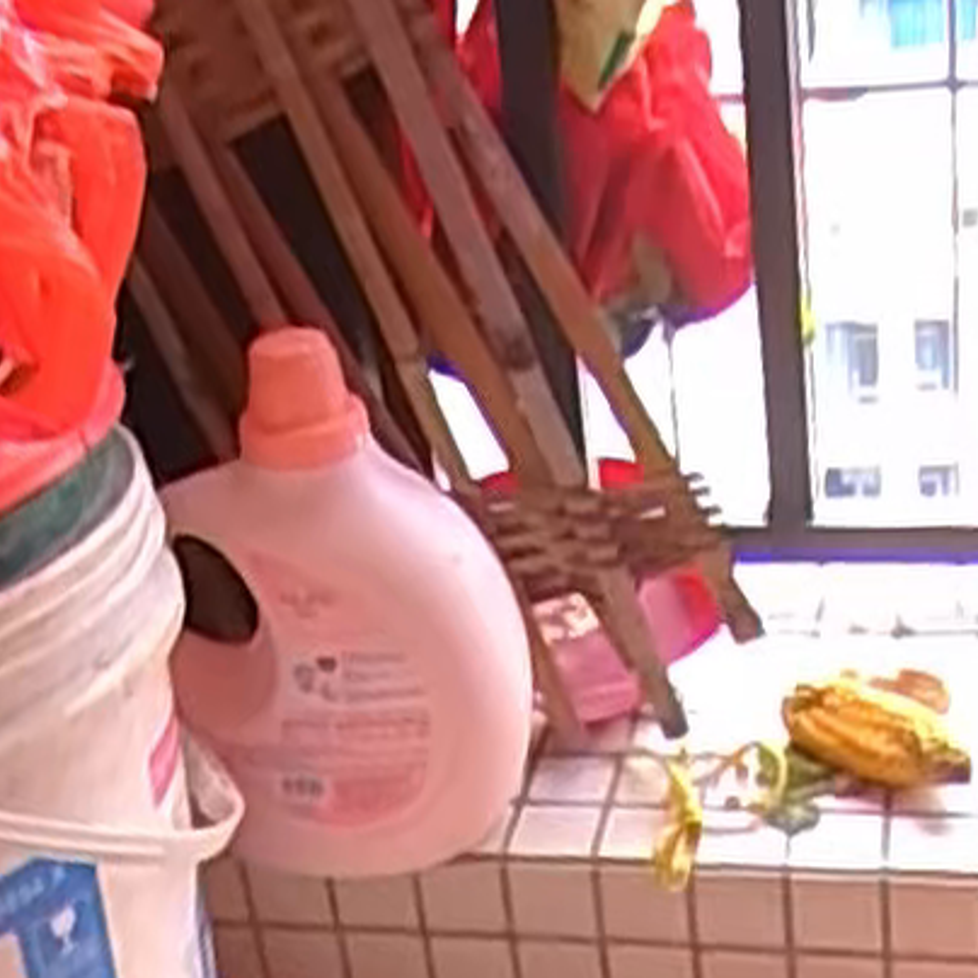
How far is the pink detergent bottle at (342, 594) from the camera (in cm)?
94.3
